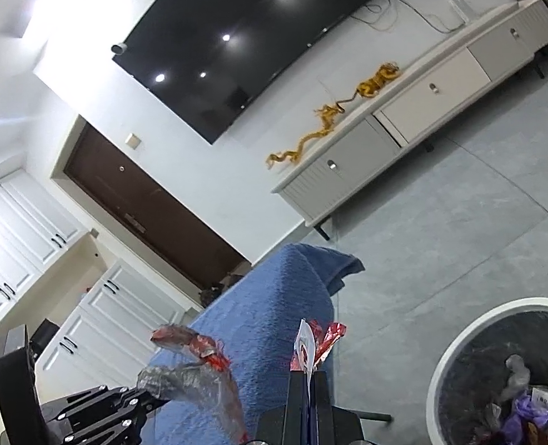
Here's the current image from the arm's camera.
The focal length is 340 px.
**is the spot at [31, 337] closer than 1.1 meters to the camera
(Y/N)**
N

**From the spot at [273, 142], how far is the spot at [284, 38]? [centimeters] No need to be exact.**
61

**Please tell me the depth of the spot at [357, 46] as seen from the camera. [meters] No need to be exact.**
1.64

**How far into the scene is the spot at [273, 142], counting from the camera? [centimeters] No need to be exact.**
194

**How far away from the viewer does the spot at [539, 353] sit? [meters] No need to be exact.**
0.36

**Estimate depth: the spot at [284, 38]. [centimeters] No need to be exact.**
163

